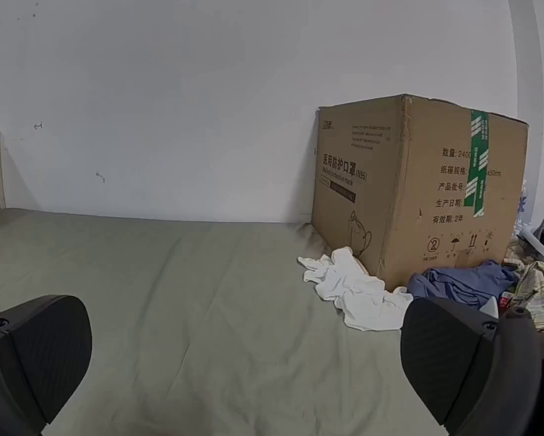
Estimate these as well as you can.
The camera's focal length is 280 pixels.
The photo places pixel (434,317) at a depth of 0.079 metres.
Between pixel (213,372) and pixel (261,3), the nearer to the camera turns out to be pixel (213,372).
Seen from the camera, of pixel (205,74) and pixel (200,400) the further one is pixel (205,74).
